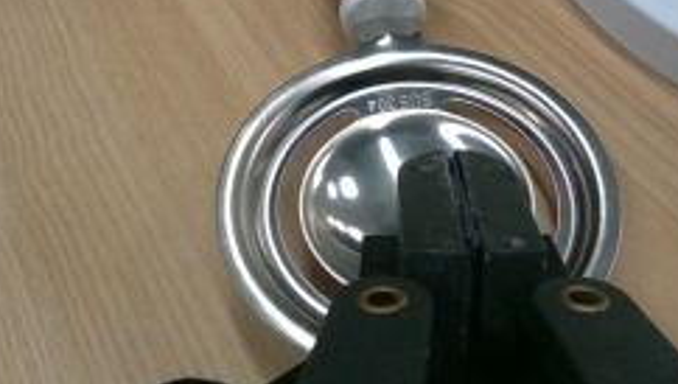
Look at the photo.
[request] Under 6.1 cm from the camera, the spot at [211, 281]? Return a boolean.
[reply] false
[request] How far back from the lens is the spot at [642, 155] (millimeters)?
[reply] 120 mm.
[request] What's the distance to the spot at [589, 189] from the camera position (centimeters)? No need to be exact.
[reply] Roughly 10 cm from the viewpoint.
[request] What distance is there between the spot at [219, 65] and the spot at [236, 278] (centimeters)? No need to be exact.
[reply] Just about 7 cm.
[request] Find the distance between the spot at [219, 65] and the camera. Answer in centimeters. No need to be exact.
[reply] It's 16 cm away.
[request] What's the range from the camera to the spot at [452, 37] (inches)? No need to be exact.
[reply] It's roughly 6 in from the lens.
